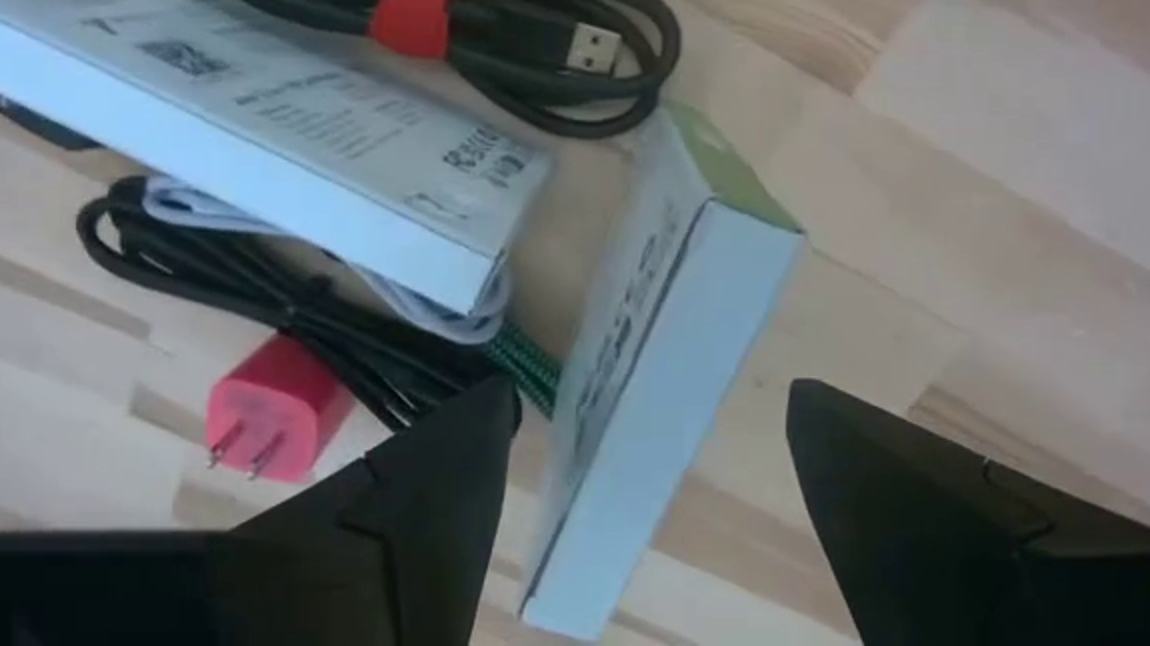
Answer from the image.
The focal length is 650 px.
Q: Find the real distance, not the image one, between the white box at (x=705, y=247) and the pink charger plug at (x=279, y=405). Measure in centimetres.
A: 16.1 centimetres
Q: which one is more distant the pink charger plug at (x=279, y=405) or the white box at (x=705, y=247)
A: the pink charger plug
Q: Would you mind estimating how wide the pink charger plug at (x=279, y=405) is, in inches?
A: 1.4 inches
